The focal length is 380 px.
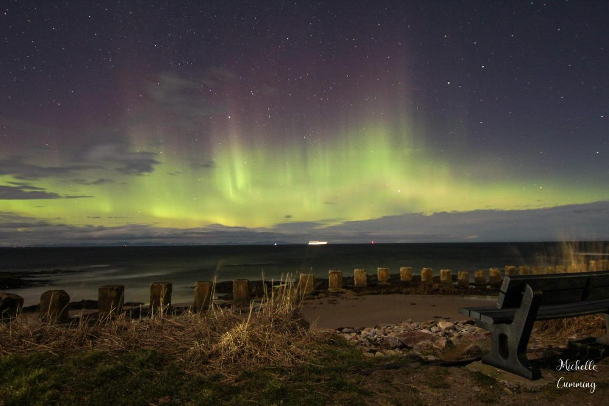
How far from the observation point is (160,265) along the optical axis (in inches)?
1810

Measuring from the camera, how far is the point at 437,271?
37.2 meters

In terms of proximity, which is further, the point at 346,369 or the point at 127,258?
the point at 127,258

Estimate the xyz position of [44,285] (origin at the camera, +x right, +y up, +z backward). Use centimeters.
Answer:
(-1805, -572, -2669)

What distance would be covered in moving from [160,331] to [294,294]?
2.13m

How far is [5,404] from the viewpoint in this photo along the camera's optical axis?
11.3ft

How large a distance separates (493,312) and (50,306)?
8348 mm

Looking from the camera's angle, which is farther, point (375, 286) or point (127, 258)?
point (127, 258)

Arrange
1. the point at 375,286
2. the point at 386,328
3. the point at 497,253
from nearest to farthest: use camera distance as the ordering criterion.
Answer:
the point at 386,328 → the point at 375,286 → the point at 497,253

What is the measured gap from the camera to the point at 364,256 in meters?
67.8

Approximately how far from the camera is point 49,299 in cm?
803

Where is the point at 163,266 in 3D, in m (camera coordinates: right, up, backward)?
(-16.59, -7.44, -45.12)

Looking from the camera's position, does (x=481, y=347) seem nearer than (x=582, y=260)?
Yes

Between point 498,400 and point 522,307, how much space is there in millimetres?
1021

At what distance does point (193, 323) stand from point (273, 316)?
1.22 m

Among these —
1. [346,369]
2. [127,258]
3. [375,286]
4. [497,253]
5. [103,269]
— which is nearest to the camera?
[346,369]

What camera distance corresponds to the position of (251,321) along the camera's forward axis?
534 centimetres

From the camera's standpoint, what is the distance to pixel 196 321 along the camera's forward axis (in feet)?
18.9

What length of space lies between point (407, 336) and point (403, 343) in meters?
0.34

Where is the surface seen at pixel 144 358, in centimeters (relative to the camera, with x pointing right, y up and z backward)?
(-193, -189, -465)

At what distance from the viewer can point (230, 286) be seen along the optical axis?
2045cm

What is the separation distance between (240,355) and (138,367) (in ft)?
3.86

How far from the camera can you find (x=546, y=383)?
13.0 feet
